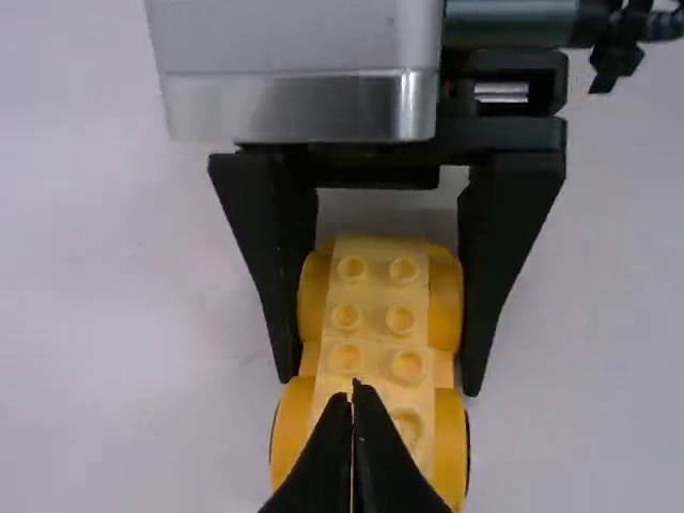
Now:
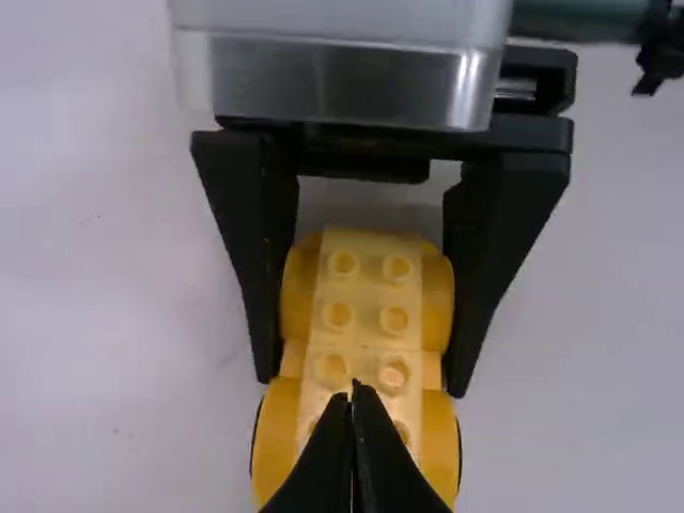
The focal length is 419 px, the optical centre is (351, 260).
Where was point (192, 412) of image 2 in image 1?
[222, 408]
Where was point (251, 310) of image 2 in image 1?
[268, 312]
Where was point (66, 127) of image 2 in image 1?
[115, 156]
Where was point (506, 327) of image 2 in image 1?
[521, 326]
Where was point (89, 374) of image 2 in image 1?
[133, 374]
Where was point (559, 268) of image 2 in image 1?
[578, 267]
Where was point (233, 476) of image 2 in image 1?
[258, 467]
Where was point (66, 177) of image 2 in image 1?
[115, 201]
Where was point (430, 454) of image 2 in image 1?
[433, 446]
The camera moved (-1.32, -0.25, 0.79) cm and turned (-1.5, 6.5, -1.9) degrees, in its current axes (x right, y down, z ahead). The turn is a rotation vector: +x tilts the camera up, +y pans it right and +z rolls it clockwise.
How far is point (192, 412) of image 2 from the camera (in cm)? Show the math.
Same point in image 1: (222, 408)
Lens distortion: small
Corrected for the turn = (222, 408) rotated by (1.5, -6.5, 1.9) degrees = (164, 397)
Disparity in x = 164 - 192 = -28 px
Pixels from centre = 164 - 351 = -187 px
Depth = (focal length * move right - pixels from centre * move ahead) / disparity = (419 * (-1.32) - (-187) * 0.79) / (-28) = (-553.08 - (-147.73)) / (-28) = -405.35 / (-28) = 14.5 cm
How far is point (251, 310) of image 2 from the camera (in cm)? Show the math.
Same point in image 1: (268, 312)
Lens distortion: small
Corrected for the turn = (268, 312) rotated by (1.5, -6.5, 1.9) degrees = (216, 299)
Disparity in x = 216 - 251 = -35 px
Pixels from centre = 216 - 351 = -135 px
Depth = (focal length * move right - pixels from centre * move ahead) / disparity = (419 * (-1.32) - (-135) * 0.79) / (-35) = (-553.08 - (-106.65)) / (-35) = -446.43 / (-35) = 12.8 cm
